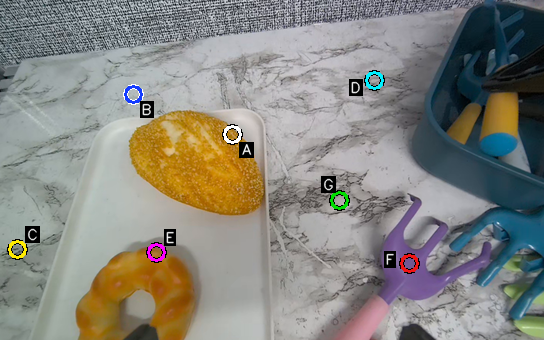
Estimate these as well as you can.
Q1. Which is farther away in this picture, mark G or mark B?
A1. mark B

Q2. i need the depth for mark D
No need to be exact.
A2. 0.37 meters

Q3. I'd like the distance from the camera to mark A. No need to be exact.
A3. 0.28 meters

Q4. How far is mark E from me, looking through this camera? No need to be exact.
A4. 0.24 meters

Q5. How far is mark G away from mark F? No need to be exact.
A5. 0.09 meters

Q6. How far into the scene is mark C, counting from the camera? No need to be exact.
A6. 0.27 meters

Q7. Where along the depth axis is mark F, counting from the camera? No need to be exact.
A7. 0.22 meters

